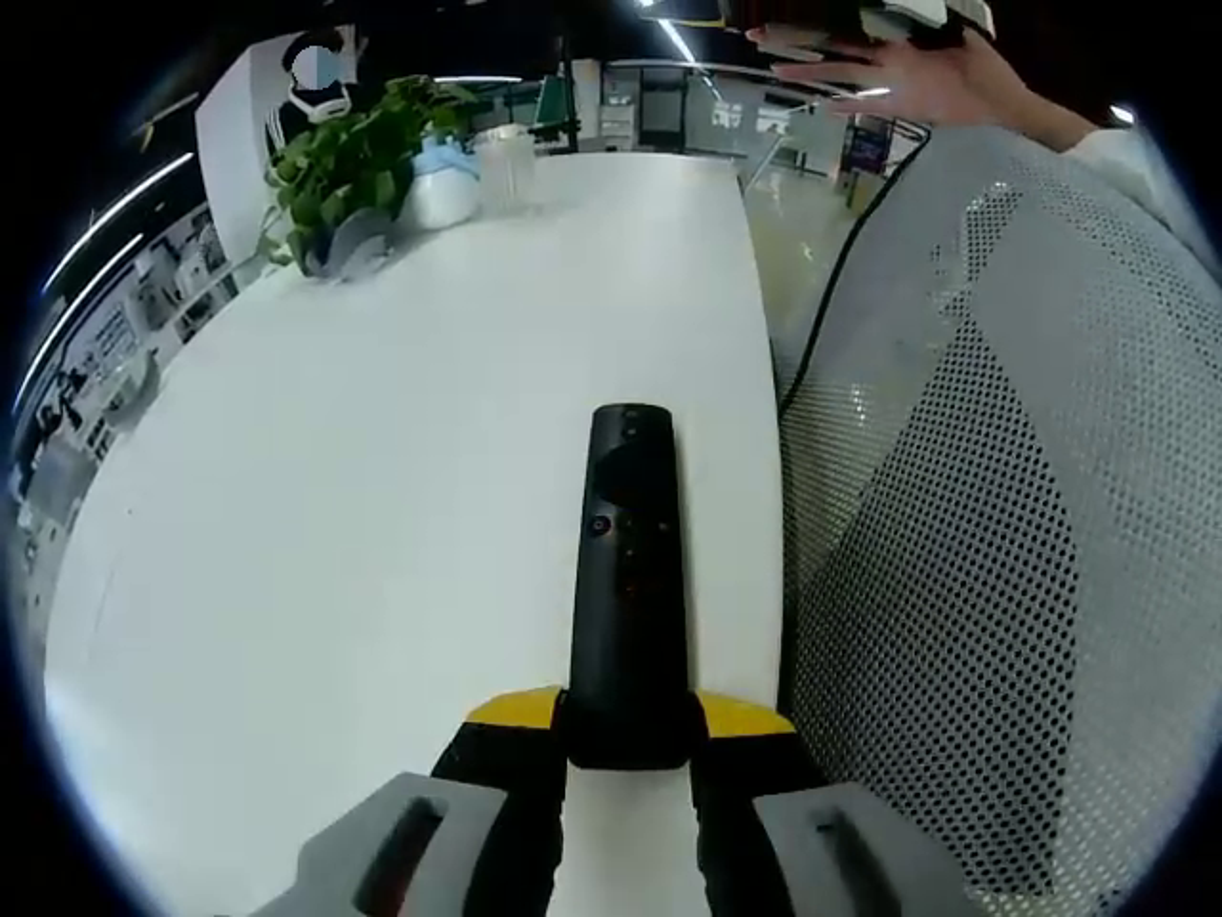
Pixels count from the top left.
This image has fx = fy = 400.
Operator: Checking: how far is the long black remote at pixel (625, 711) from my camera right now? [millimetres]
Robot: 103
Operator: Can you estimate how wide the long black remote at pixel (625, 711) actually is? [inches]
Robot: 1.3
